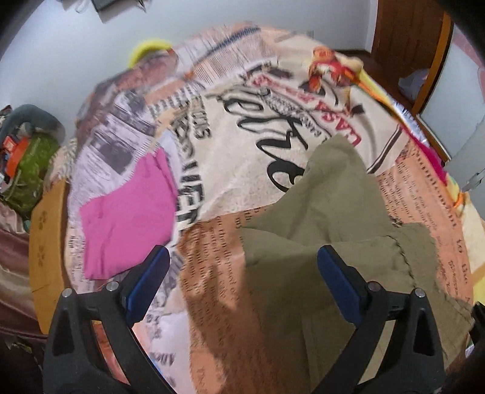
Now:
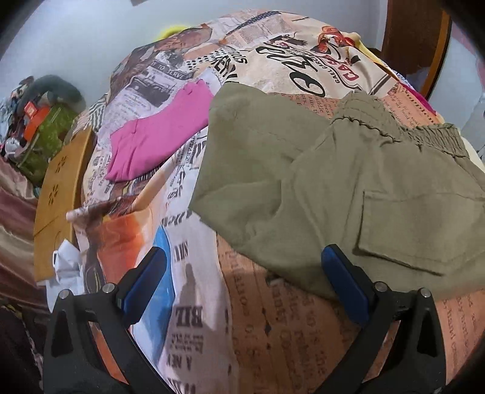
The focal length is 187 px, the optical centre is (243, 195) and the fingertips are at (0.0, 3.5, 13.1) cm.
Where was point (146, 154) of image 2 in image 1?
[116, 257]
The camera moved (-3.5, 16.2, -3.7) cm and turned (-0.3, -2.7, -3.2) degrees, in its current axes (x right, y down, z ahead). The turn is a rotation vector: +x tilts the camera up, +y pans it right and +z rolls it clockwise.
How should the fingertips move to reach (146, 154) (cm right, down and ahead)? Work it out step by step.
In image 1: (116, 257)
Lens distortion: too large to triangulate
Estimated depth ≈ 29.0 cm
Right of the camera ≈ -16.9 cm
Down from the camera ≈ -7.2 cm
Offset = (right, down, depth) - fingertips = (-16.9, -7.2, 29.0) - (0.0, 3.5, 13.1) = (-16.9, -10.7, 15.9) cm
Between the fingers? no
